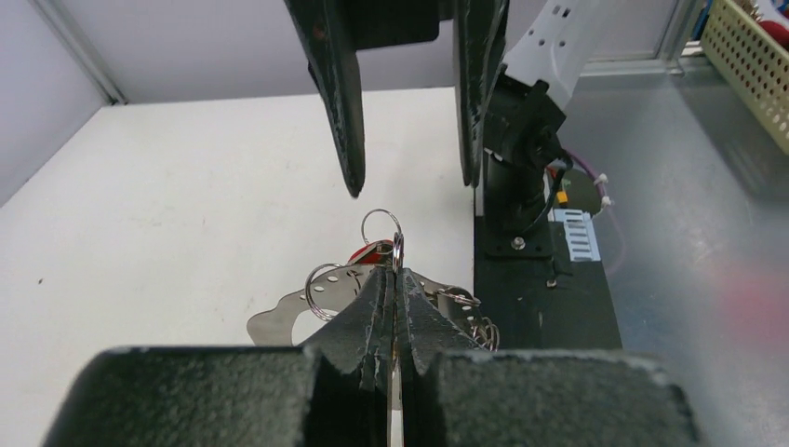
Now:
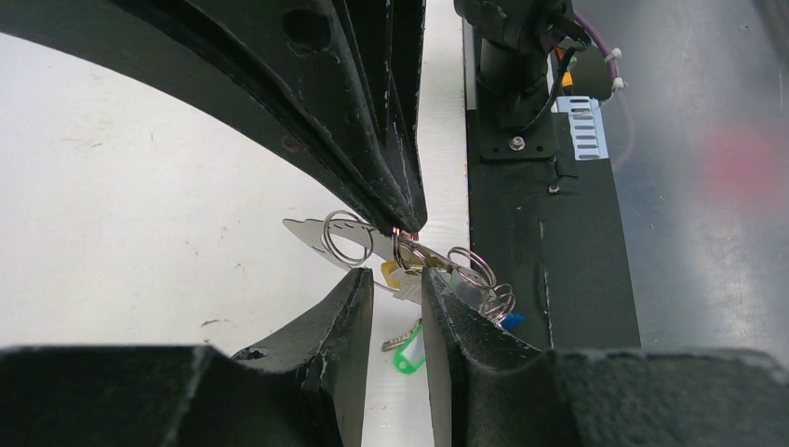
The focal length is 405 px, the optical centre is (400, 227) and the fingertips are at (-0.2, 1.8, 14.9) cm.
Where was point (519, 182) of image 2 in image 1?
[520, 277]
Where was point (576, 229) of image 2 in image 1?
[572, 319]
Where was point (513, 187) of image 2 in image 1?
[514, 281]
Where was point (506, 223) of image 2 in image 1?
[508, 311]
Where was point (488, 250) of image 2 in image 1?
[492, 332]
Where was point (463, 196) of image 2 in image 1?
[469, 285]
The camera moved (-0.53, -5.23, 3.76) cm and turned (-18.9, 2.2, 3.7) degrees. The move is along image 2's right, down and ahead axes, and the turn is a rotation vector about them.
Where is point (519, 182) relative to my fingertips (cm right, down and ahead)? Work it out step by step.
Same point in image 1: (520, 277)
Lens distortion: small
Corrected for the turn = (520, 277) rotated by (18.9, -2.2, -3.7) degrees = (504, 135)
Shift in y = 135 - 182 = -47 px
Pixels from centre = 135 - 227 = -92 px
Depth = (focal length * move down - pixels from centre * move ahead) / shift = (405 * (-5.23) - (-92) * 3.76) / (-47) = (-2118.15 - (-345.92)) / (-47) = -1772.23 / (-47) = 37.7 cm
Right of the camera = (x - centre x) * depth / focal length = (519 - 400) * 37.7 / 405 = 11.1 cm
Down from the camera = (y - centre y) * depth / focal length = (182 - 227) * 37.7 / 405 = -4.2 cm
From the fingertips = (right, down, depth) - fingertips = (11.1, -4.2, 37.7) - (-0.2, 1.8, 14.9) = (11.3, -6.0, 22.8) cm
Is that point where the fingertips would close? no
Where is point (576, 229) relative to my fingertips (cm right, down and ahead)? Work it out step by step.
Same point in image 1: (572, 319)
Lens distortion: small
Corrected for the turn = (572, 319) rotated by (18.9, -2.2, -3.7) degrees = (553, 173)
Shift in y = 173 - 229 = -56 px
Pixels from centre = 173 - 227 = -54 px
Depth = (focal length * move down - pixels from centre * move ahead) / shift = (405 * (-5.23) - (-54) * 3.76) / (-56) = (-2118.15 - (-203.04)) / (-56) = -1915.11 / (-56) = 34.2 cm
Right of the camera = (x - centre x) * depth / focal length = (576 - 400) * 34.2 / 405 = 14.9 cm
Down from the camera = (y - centre y) * depth / focal length = (229 - 227) * 34.2 / 405 = 0.2 cm
From the fingertips = (right, down, depth) - fingertips = (14.9, 0.2, 34.2) - (-0.2, 1.8, 14.9) = (15.1, -1.6, 19.3) cm
Is that point where the fingertips would close? no
